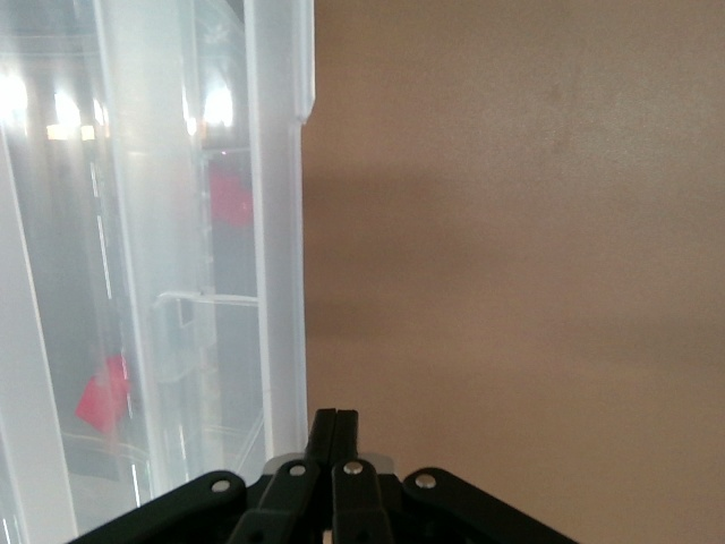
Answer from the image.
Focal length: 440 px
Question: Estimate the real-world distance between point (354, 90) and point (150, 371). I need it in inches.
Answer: 8.0 in

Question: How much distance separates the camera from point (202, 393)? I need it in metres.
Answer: 0.219 m

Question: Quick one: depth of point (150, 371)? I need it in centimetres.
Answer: 21.7 cm

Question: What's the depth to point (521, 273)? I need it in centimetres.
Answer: 29.3 cm

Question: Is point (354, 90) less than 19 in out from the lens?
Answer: Yes

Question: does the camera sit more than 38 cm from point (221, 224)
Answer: No

